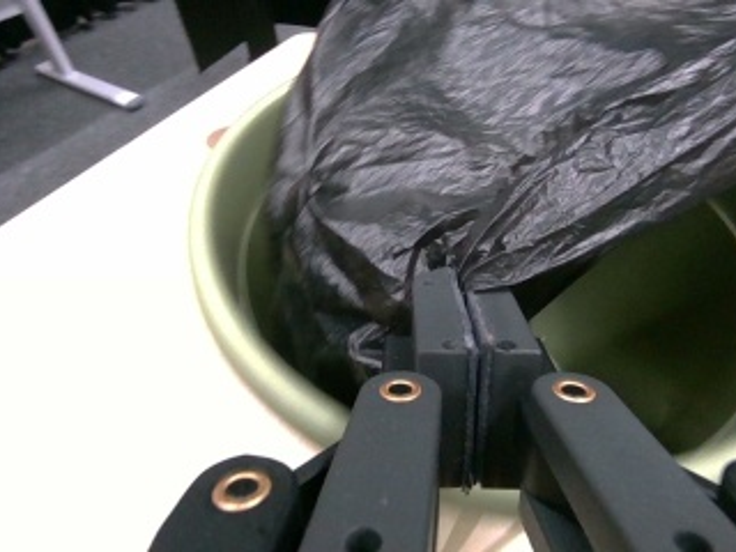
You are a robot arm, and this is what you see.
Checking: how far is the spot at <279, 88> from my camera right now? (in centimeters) roughly 21.4 cm
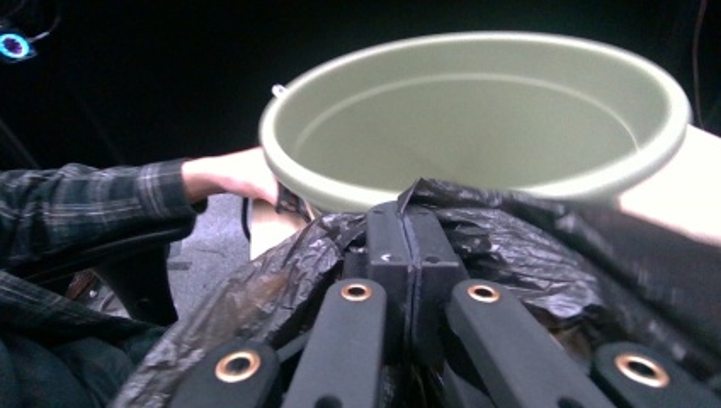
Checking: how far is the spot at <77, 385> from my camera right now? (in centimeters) roughly 35.5 cm
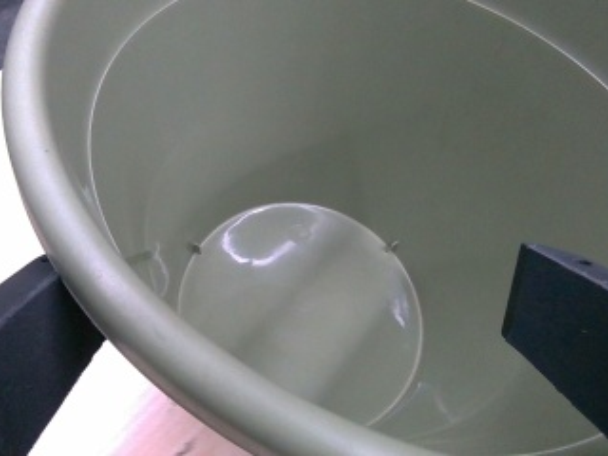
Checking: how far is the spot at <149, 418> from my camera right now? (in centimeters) roughly 22.7 cm
